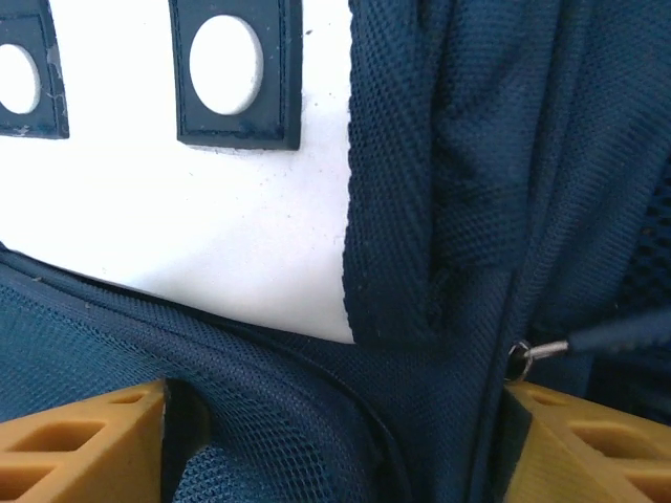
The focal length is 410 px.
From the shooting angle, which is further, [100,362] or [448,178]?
[100,362]

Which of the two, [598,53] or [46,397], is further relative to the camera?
[46,397]

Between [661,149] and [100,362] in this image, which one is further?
[100,362]

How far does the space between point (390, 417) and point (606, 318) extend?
4.6 centimetres

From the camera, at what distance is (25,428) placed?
0.068 metres

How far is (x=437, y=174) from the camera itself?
7.0 cm

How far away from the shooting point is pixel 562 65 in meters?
0.065

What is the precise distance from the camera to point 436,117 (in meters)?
0.067

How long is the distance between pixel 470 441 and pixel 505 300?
0.029m

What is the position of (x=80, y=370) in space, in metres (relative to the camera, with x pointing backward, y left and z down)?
(-0.107, 0.066, 0.032)

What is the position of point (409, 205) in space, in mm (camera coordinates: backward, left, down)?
(-69, -13, -7)

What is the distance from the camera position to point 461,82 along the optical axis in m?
0.064

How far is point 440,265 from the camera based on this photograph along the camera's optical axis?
0.073m

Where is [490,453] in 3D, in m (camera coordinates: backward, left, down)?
(-0.088, -0.034, 0.044)

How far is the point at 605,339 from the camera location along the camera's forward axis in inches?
2.95

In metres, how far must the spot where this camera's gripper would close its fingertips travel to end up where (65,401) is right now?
0.076

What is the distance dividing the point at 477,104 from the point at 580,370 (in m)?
0.058

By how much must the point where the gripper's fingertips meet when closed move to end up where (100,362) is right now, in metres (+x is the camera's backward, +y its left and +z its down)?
(-0.008, 0.059, -0.006)

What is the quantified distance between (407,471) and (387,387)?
0.019 m

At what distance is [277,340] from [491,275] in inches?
1.88

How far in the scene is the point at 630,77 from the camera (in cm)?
6.7

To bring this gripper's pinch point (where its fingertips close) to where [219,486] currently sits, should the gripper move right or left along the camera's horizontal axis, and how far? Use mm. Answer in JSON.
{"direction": "left", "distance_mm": 26}

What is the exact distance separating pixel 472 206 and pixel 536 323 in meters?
0.029

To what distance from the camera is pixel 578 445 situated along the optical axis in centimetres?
6.2
